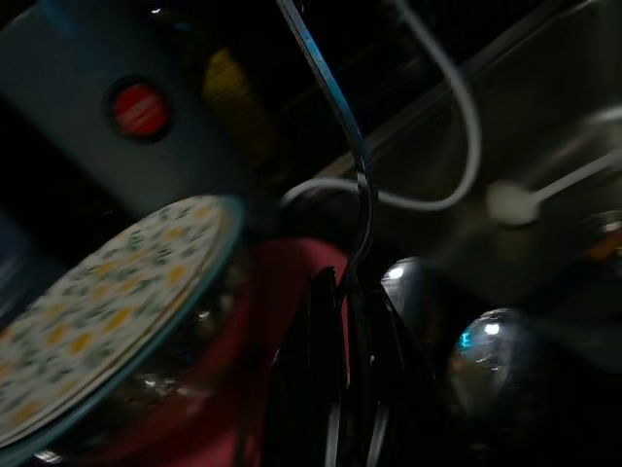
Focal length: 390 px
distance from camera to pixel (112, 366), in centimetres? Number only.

16.3

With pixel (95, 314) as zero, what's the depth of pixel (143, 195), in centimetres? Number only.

8.3

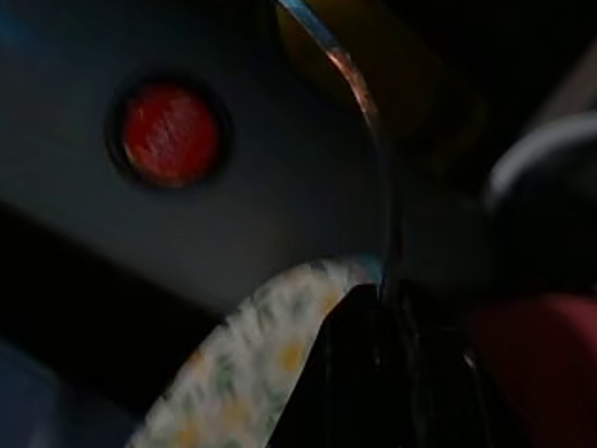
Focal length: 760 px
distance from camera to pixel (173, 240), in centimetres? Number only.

30.7

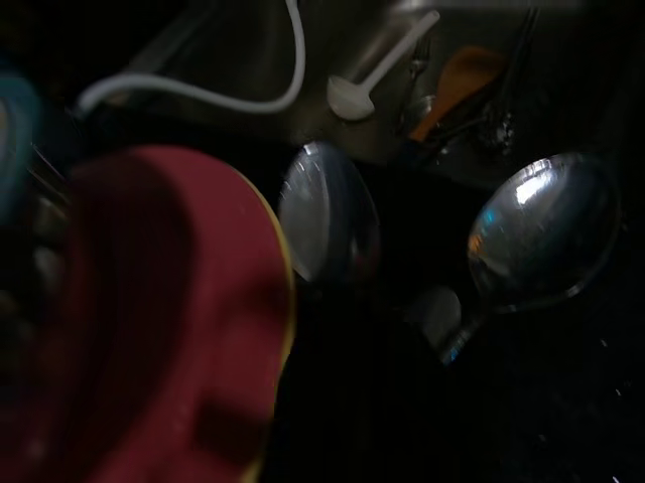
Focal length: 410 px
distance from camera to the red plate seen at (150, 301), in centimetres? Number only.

17.7

